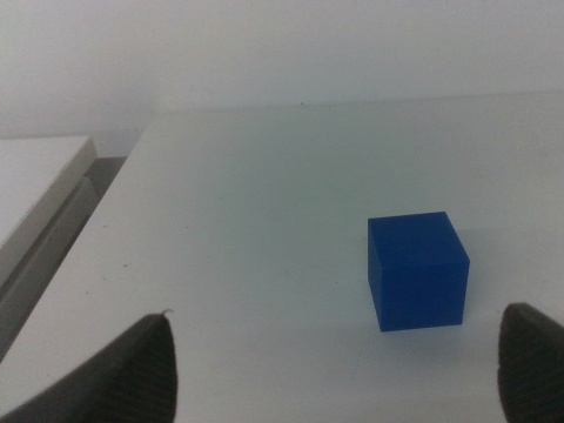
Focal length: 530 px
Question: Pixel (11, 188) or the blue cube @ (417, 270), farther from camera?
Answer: pixel (11, 188)

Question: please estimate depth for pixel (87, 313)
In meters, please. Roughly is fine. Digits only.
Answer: 0.36

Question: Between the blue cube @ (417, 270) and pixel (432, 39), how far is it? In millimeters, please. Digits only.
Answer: 366

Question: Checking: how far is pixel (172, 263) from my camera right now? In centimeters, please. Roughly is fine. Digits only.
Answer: 39

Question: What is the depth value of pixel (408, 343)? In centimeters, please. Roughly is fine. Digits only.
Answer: 31

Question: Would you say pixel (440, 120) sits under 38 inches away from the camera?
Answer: Yes

